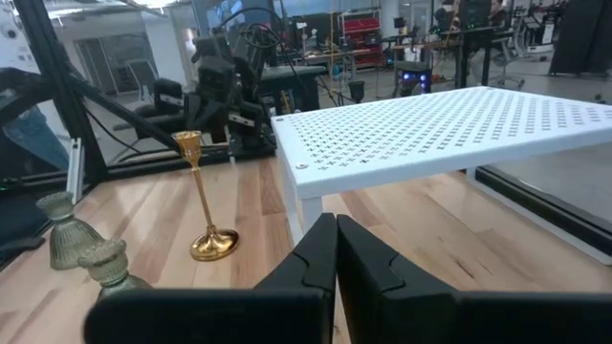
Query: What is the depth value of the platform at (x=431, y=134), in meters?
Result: 0.283 m
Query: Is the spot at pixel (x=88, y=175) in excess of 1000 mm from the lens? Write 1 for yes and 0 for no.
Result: 0
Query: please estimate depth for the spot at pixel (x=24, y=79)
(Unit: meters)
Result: 1.027 m
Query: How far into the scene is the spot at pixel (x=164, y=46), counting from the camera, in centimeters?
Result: 369.6 cm
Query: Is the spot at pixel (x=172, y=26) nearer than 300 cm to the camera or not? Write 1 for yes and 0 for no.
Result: 0
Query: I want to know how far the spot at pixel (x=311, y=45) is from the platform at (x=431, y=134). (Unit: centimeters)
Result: 416.9 cm
